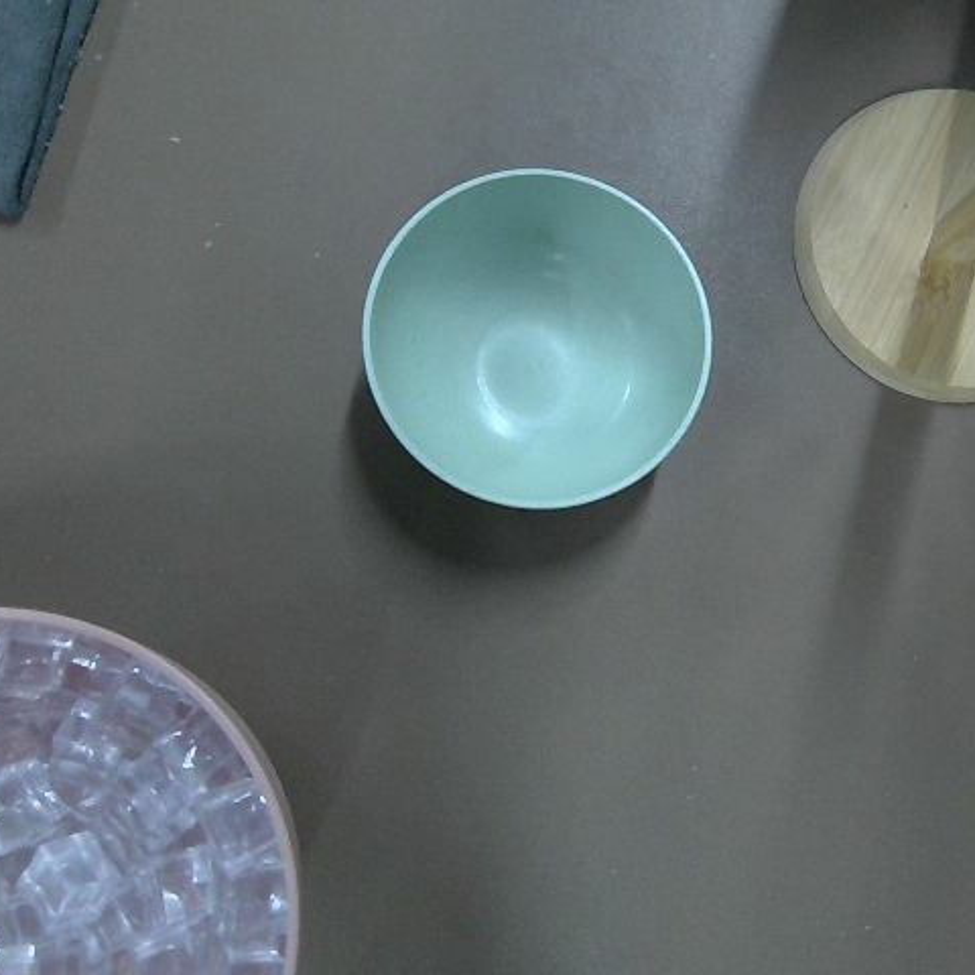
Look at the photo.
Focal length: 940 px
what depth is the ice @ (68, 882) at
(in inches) 12.6 inches.
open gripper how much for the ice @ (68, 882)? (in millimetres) 29 millimetres.
